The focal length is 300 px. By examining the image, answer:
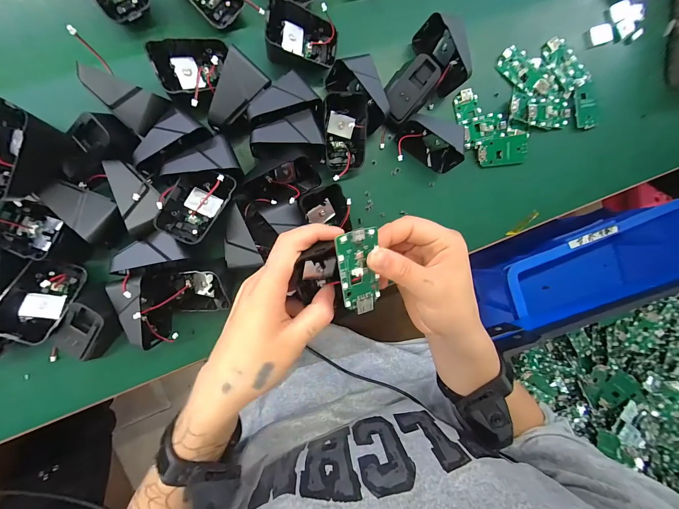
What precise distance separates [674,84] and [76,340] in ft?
2.390

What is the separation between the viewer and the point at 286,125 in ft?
0.875

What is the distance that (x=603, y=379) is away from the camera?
1.575 ft

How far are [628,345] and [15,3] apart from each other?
0.868m

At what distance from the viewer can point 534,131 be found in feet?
1.156

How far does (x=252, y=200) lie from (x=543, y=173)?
34.1cm

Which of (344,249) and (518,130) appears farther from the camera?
(518,130)

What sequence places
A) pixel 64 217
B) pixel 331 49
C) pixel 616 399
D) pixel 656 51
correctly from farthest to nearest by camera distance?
pixel 616 399
pixel 656 51
pixel 331 49
pixel 64 217

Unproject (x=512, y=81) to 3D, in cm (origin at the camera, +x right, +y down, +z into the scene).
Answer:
(20.0, -20.1, 34.4)

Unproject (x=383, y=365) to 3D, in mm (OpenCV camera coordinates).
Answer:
(57, 144, 384)

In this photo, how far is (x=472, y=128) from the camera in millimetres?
333

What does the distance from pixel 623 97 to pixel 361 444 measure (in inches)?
19.70

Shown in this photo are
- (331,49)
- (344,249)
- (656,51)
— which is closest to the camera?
(344,249)

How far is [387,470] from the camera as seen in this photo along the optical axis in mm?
231

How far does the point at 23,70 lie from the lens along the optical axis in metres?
0.276

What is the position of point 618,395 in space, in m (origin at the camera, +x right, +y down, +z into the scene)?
(0.451, 0.229, 0.481)

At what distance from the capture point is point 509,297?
1.661 ft

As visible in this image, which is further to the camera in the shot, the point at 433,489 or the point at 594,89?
the point at 594,89

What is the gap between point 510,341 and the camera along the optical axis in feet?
1.366

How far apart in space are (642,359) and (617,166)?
0.331 meters

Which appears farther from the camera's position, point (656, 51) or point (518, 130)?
point (656, 51)

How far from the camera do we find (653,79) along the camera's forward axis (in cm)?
37.7

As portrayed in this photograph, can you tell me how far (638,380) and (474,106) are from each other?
509 mm
